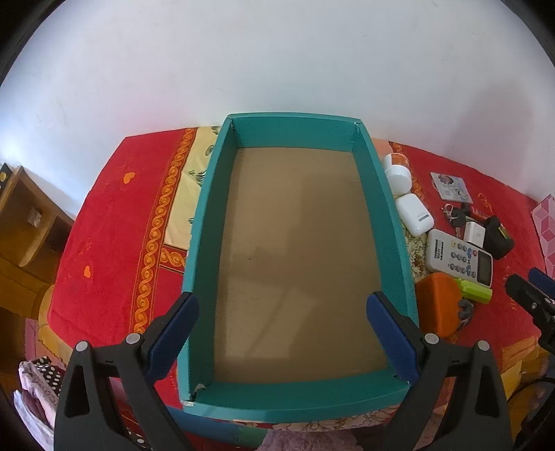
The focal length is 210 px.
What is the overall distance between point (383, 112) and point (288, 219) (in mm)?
238

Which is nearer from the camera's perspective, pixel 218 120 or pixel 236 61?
pixel 236 61

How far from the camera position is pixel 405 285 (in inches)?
5.91

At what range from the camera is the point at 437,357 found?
0.162 feet

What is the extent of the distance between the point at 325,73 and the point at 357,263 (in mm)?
259

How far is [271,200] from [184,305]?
0.183 m

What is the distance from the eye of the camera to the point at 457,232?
225 mm

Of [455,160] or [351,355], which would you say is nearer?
[351,355]

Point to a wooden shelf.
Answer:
(24, 222)

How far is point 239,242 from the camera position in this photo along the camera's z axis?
22.7cm

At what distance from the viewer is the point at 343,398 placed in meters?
0.119

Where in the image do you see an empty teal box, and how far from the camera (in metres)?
[392,222], 0.180 metres

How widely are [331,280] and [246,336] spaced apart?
0.336 feet

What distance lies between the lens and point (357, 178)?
0.869 ft

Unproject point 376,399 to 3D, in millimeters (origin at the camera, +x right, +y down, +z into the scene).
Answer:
(70, 124, 109)

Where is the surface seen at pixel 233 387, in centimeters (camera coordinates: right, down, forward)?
(-4.2, 14.0, 15.1)

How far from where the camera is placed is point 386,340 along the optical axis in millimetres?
75

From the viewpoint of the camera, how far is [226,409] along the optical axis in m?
0.108
